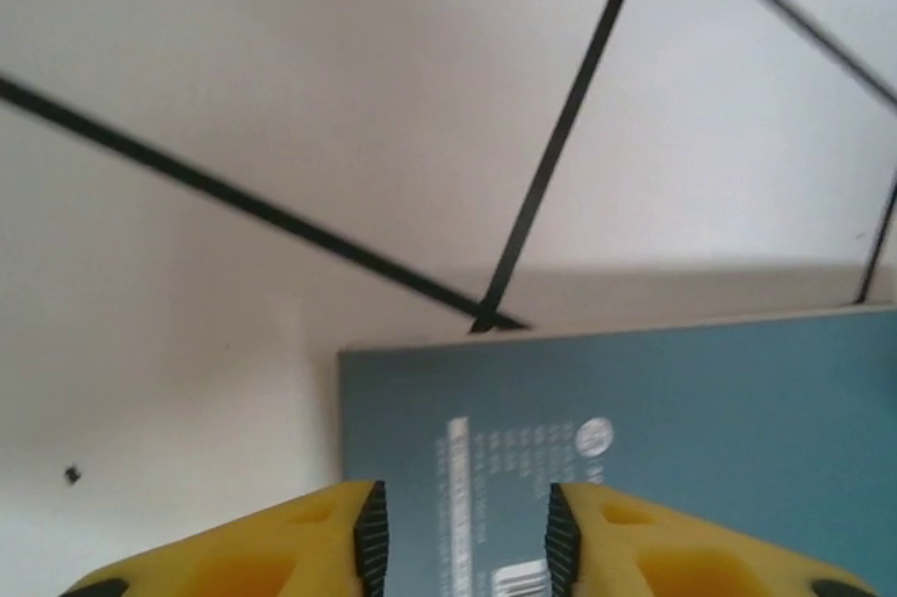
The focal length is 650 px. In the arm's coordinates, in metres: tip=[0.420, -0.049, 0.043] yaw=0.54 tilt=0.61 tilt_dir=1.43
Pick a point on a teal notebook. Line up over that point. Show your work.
Teal notebook: pixel (779, 429)
Spot straight below the gripper: (422, 476)
Offset right in the picture ~ 0.081 m
Offset up in the picture ~ 0.001 m
Picture right, in the arm's axes = (cos(yaw), sin(yaw)) = (cos(0.54), sin(0.54)) = (0.858, 0.514)
Picture up, in the arm's axes = (-sin(yaw), cos(yaw)) = (-0.514, 0.858)
Move = offset right * picture right + offset up * picture up = 0.081 * (0.858, 0.514) + 0.001 * (-0.514, 0.858) = (0.069, 0.042) m
New position = tip + move = (0.420, -0.049) + (0.069, 0.042) = (0.489, -0.007) m
Distance to move = sqrt(0.069**2 + 0.042**2) = 0.081 m
Lined up to begin with (within 0.02 m)? 0.081 >= 0.02, so no
